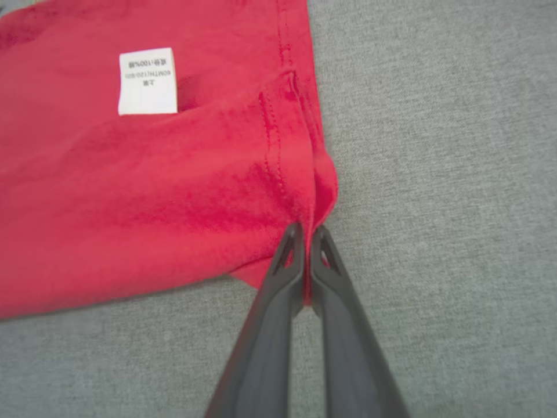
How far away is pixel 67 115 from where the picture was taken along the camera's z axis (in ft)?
0.554

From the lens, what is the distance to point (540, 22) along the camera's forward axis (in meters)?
0.132

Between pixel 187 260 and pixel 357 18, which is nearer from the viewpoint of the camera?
pixel 187 260

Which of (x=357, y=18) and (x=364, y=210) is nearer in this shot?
(x=364, y=210)

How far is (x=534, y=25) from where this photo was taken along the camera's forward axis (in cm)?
13.2

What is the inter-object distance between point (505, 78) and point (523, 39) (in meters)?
0.027

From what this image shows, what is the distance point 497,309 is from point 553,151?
0.238 feet

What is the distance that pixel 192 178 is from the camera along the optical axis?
0.429 ft

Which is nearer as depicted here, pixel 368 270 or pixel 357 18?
pixel 368 270

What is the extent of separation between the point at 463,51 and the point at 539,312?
0.122 metres

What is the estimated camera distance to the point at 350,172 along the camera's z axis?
0.426 feet

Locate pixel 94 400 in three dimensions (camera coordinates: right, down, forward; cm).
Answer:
(-8.5, 8.8, 13.4)

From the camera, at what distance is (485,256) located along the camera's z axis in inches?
4.31

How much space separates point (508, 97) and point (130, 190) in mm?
179

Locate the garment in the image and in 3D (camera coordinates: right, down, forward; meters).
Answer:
[98,191], at (-0.085, -0.008, 0.140)

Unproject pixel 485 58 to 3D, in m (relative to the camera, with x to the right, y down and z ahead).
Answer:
(0.101, -0.073, 0.131)

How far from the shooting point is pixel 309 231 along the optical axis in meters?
0.103

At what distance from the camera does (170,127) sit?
0.144 m
